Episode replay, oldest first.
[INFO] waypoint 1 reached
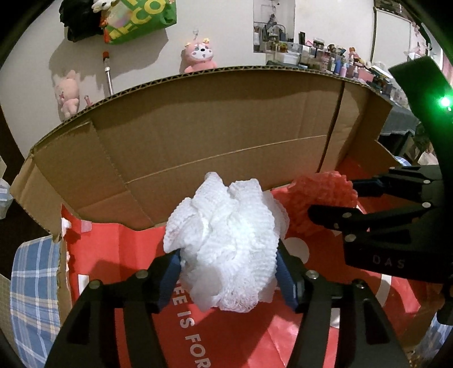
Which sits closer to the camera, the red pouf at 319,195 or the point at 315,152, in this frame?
the red pouf at 319,195

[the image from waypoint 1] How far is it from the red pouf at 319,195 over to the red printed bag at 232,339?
~146 millimetres

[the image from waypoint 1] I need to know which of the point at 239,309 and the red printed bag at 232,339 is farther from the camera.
the red printed bag at 232,339

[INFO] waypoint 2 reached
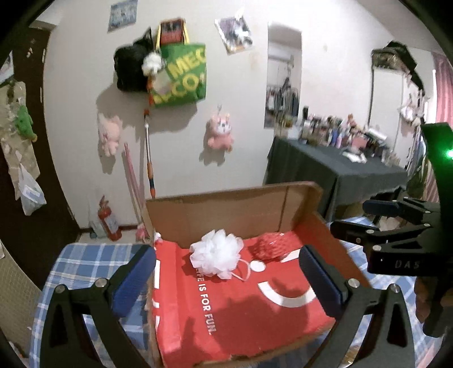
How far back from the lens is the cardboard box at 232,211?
~346 millimetres

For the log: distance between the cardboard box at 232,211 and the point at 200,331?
~235 millimetres

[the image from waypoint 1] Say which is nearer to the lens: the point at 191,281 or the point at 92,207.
the point at 191,281

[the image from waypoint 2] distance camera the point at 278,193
~352 millimetres

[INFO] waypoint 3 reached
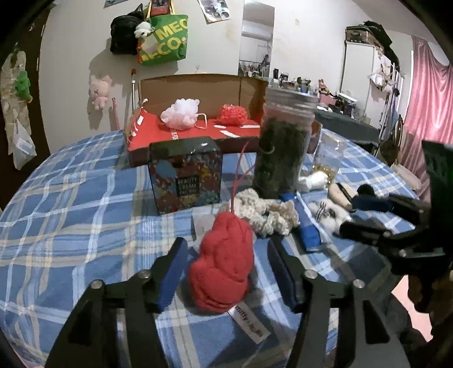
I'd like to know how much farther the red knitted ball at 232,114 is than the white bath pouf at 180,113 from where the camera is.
~60 millimetres

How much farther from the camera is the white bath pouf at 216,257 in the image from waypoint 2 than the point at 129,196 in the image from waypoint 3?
101 millimetres

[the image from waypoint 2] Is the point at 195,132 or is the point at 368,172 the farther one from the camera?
the point at 195,132

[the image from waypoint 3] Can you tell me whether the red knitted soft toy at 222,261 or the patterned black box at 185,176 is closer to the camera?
the red knitted soft toy

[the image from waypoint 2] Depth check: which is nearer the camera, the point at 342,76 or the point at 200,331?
the point at 200,331

